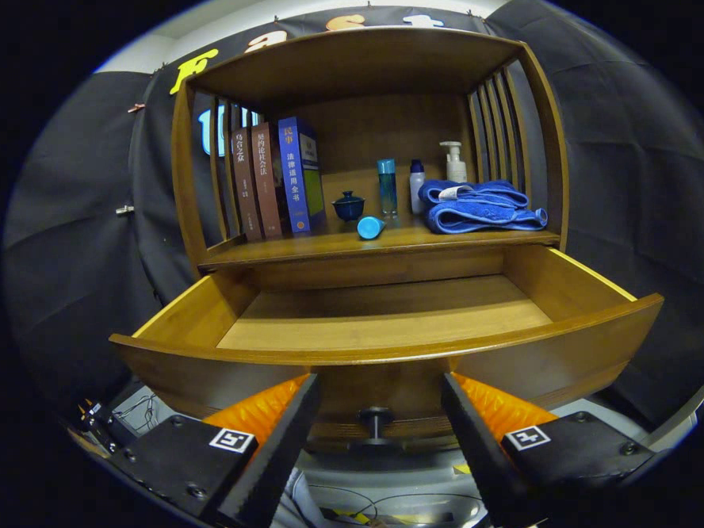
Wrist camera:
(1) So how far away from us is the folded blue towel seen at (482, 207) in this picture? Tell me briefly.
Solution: 352 millimeters from the camera.
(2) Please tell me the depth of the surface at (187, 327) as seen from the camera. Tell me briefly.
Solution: Looks like 300 millimeters.
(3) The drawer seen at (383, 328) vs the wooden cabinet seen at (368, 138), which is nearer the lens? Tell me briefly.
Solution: The drawer is closer to the camera.
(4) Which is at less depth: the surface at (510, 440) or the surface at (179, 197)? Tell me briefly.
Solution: The surface at (510, 440), by the look of it.
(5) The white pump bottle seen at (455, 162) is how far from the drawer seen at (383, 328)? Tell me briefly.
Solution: Approximately 441 millimeters.
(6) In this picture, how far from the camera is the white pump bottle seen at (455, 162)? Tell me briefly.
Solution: I'd say 512 millimeters.
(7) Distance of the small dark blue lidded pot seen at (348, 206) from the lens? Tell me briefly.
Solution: Its depth is about 581 millimeters.
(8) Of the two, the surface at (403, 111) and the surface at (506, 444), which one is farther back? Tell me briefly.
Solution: The surface at (403, 111), it's more distant.
